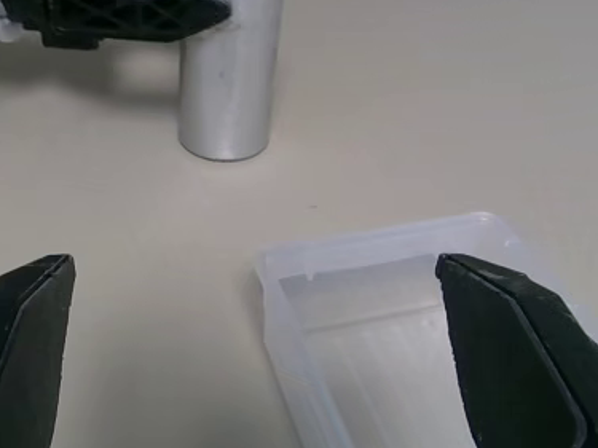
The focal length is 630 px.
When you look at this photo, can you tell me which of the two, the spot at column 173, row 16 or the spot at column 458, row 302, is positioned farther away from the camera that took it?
the spot at column 173, row 16
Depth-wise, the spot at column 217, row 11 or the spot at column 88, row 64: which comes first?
the spot at column 217, row 11
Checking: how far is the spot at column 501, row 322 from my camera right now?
10.5 cm
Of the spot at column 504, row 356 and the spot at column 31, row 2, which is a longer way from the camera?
the spot at column 31, row 2
